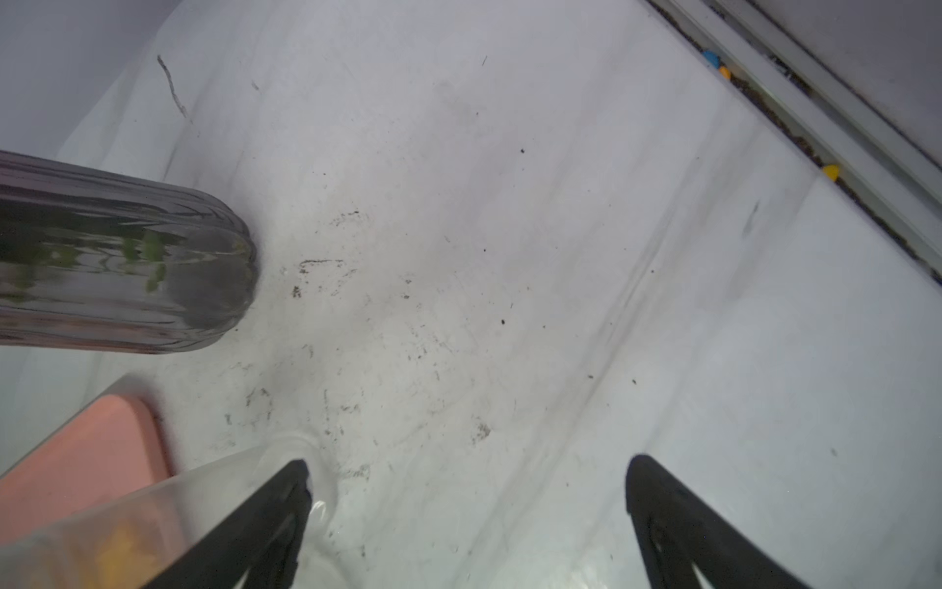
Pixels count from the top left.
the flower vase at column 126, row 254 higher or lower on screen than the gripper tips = higher
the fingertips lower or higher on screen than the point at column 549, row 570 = higher
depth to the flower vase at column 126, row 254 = 16.5 cm
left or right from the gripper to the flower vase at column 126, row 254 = left
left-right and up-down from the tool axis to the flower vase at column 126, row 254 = 17.0 cm to the left, then 2.8 cm up
